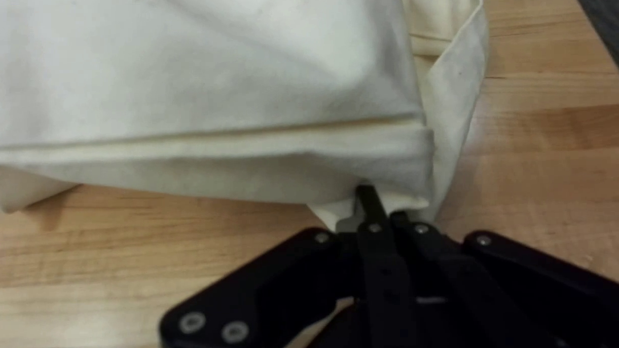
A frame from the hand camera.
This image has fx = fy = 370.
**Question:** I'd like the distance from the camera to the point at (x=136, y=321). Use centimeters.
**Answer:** 17.0

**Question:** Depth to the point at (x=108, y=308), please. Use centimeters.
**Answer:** 17.4

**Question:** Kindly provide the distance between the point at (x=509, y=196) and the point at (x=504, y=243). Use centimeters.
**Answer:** 9.3

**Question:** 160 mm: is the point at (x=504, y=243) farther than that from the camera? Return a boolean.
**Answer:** False

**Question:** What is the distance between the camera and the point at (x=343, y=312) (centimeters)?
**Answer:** 9.2

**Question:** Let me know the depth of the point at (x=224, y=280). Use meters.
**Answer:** 0.098

